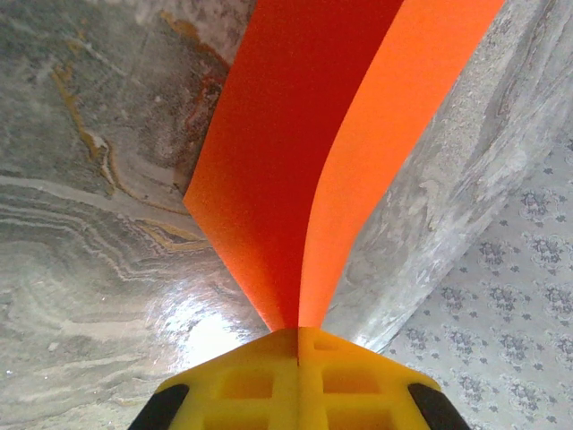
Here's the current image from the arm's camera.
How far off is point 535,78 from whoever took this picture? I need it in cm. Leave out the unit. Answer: 23.1
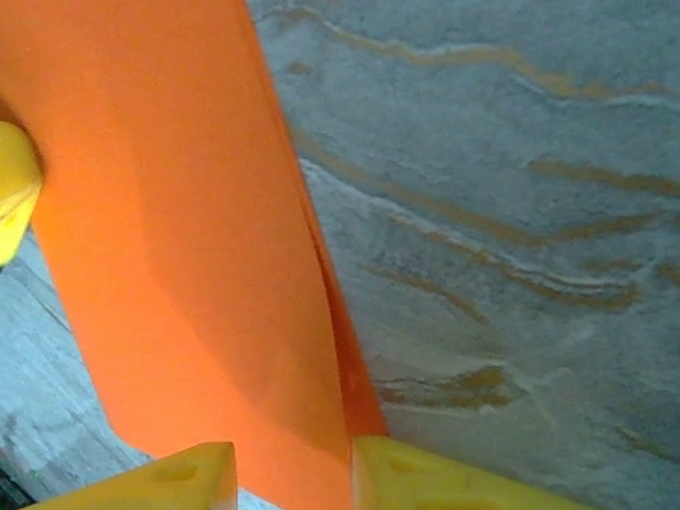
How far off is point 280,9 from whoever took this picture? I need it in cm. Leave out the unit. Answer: 6.9
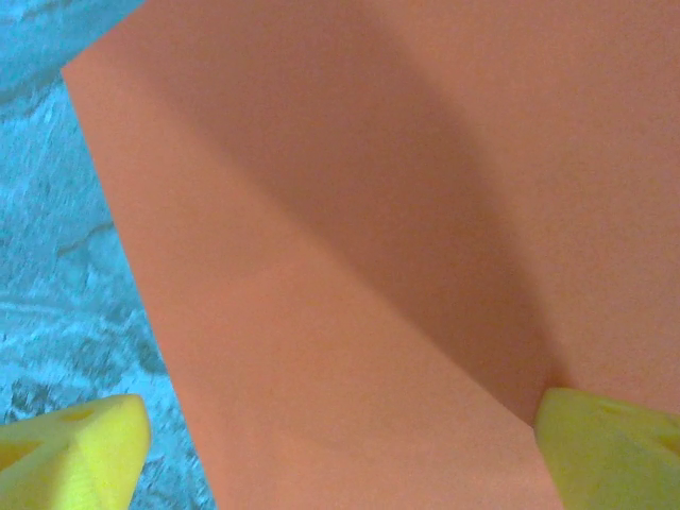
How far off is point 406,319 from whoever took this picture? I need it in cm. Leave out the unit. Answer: 10.2
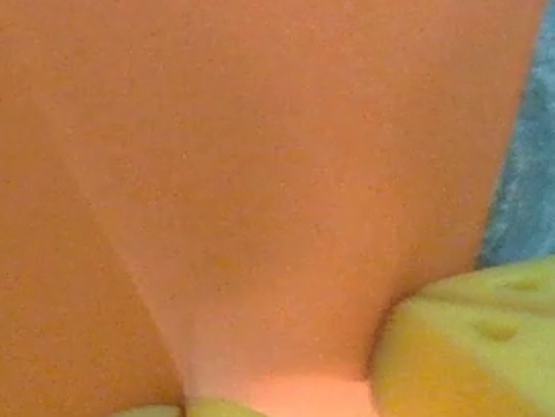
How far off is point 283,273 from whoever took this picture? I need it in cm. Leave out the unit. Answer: 9.2
